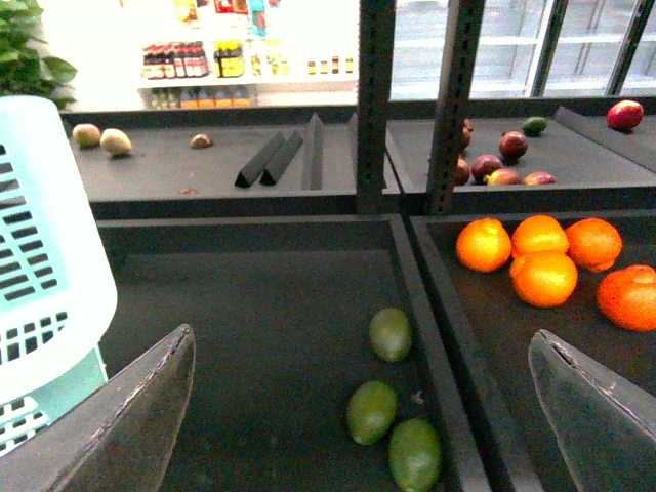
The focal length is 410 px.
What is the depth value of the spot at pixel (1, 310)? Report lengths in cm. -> 38.4 cm
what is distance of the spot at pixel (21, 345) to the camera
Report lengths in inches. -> 14.3 in
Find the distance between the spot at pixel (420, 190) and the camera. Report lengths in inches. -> 33.8 in
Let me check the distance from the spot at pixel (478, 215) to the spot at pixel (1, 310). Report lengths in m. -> 0.765 m
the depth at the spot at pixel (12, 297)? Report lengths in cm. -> 40.3 cm
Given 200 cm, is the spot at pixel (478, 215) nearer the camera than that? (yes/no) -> Yes
